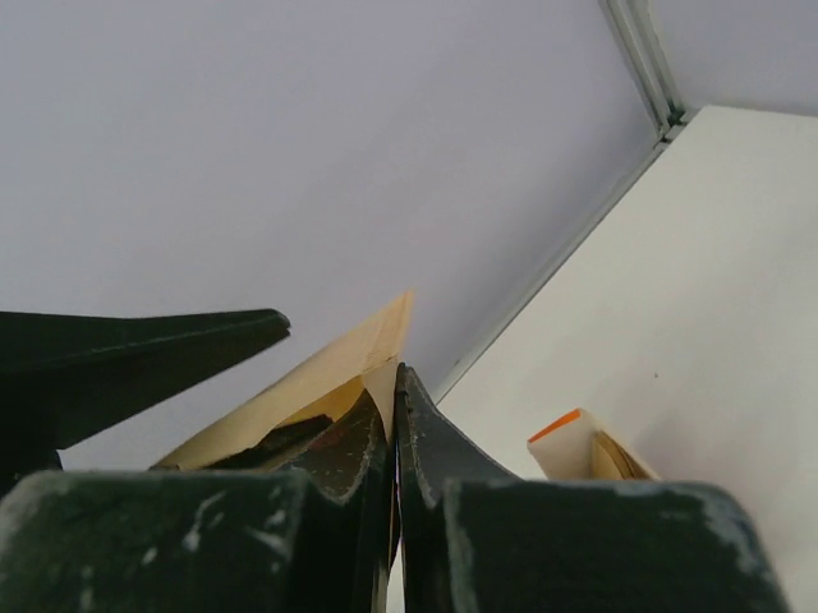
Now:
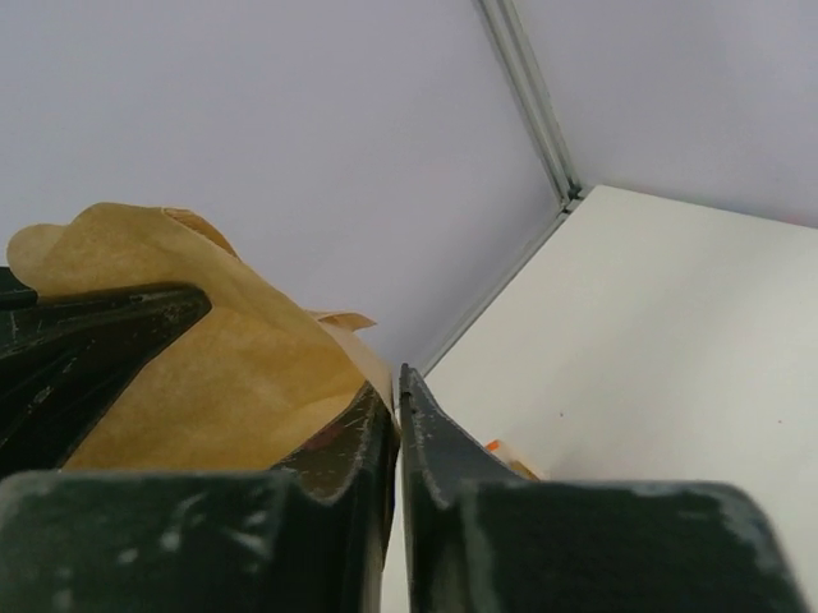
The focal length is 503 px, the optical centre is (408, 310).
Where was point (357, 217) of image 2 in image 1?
[422, 163]
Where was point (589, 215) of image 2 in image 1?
[691, 147]
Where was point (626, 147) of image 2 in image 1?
[745, 56]
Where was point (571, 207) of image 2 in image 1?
[672, 135]
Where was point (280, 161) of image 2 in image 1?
[336, 106]
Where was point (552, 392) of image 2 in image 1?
[642, 352]
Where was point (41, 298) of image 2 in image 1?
moved
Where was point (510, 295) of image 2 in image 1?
[596, 242]
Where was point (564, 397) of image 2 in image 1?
[656, 358]
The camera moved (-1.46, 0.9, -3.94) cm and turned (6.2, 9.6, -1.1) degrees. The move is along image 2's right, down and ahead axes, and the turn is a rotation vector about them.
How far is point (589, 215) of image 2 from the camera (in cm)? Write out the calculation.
Same point in image 1: (691, 147)
Lens distortion: small
With the camera's turn undone = (691, 147) rotated by (-6.2, -9.6, 1.1) degrees = (585, 219)
Shift in x = 585 − 589 = -4 px, too small to triangulate
Depth by eye ≈ 70.8 cm
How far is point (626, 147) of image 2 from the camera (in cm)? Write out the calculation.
Same point in image 1: (745, 56)
Lens distortion: small
With the camera's turn undone = (745, 56) rotated by (-6.2, -9.6, 1.1) degrees = (627, 144)
Shift in y = 144 − 147 = -3 px, too small to triangulate
Depth by eye ≈ 64.7 cm
